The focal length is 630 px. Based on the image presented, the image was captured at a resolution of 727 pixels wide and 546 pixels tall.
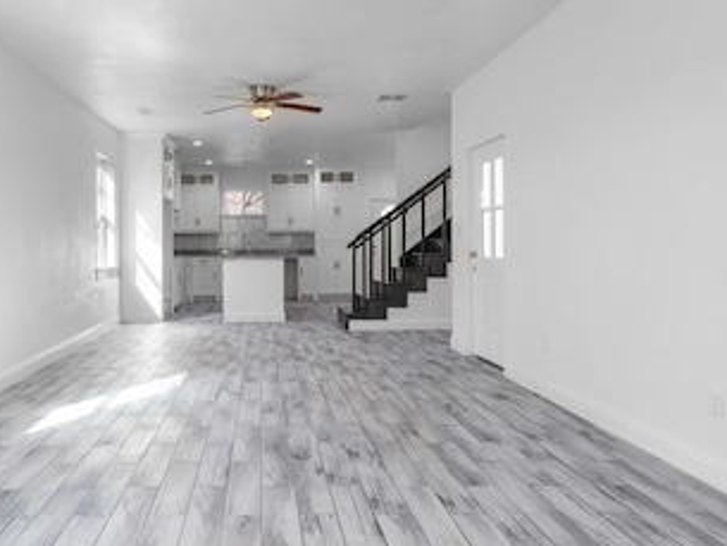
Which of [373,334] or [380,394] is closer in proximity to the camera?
[380,394]

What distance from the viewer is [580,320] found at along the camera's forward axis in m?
4.35

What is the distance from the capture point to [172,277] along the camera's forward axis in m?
10.4

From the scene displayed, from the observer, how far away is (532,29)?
16.1 feet

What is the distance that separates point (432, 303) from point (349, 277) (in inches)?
194

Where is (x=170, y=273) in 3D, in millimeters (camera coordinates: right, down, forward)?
(-3247, -7, 9994)

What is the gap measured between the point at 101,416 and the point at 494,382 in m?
3.08

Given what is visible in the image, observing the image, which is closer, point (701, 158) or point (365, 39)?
point (701, 158)

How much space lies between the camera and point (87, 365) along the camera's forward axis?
18.5 feet

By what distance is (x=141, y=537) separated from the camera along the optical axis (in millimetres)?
2321

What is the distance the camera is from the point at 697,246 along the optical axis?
10.7ft

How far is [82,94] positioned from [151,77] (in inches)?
44.6

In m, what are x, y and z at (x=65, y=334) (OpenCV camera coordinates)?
(-3.13, 0.65, 6.16)

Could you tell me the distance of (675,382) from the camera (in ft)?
11.2

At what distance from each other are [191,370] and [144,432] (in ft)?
6.31

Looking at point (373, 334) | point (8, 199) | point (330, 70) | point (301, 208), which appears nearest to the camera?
point (8, 199)

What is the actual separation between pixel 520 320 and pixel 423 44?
2362 mm

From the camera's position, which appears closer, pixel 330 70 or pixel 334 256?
pixel 330 70

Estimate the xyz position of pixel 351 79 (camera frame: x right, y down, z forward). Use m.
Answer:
(-0.16, -1.92, 6.15)

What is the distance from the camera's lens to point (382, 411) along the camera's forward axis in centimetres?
434

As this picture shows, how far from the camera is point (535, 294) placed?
502 cm

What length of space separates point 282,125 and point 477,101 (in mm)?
3164

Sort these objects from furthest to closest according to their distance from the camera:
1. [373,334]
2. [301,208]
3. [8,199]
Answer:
[301,208], [373,334], [8,199]
